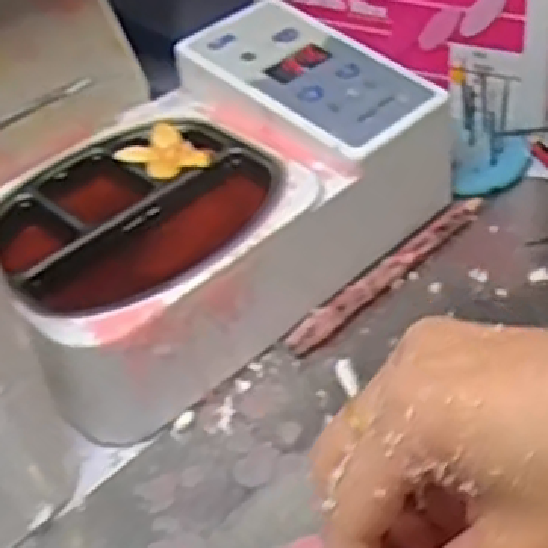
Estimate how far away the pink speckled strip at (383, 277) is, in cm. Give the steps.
Opposite edges: (289, 351), (478, 197)
True span ≈ 10.1 cm
Apparent span = √((478 - 289)² + (351 - 197)²) = 244 px
Focal length ≈ 950 px
Distance = focal length × true span / apparent span = 950 × 10.1 / 244 = 39.3 cm
